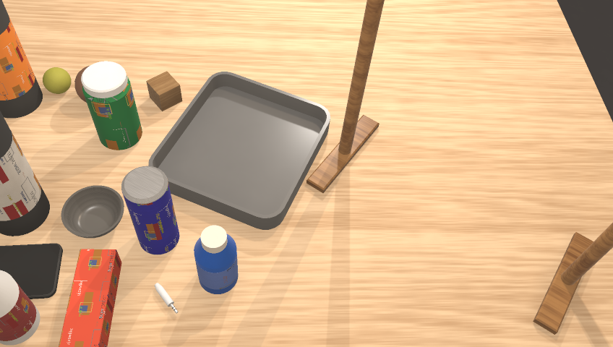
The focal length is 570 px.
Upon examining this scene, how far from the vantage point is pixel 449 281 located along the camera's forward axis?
2.521 feet

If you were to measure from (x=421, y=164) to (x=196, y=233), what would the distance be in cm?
35.3

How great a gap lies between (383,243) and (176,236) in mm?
281

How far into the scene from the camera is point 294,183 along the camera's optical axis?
2.637 feet

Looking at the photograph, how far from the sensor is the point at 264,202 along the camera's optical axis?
0.816 metres

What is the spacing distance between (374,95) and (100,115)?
1.427 ft

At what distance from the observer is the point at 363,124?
0.902m

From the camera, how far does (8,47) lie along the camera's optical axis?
30.94 inches

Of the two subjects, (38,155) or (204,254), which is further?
(38,155)

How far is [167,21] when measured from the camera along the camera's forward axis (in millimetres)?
1025

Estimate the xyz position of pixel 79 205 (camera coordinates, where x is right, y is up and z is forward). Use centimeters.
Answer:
(-30.9, -4.4, 78.1)

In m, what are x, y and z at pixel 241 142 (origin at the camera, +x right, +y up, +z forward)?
(-0.100, 0.047, 0.875)

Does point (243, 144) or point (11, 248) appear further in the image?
point (243, 144)

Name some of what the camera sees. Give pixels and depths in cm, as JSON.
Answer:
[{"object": "ball", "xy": [56, 80], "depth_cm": 87.8}, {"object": "bowl", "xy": [92, 211], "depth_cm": 78.6}, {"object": "tray", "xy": [242, 149], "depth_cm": 86.8}, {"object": "bottle", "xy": [216, 260], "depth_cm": 67.0}]

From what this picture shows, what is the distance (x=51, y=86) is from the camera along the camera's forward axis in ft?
2.888

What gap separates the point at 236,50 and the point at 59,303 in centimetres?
50.3

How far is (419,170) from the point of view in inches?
34.38

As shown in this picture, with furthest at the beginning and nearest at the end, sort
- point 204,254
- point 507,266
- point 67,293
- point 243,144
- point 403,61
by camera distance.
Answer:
1. point 403,61
2. point 243,144
3. point 507,266
4. point 67,293
5. point 204,254
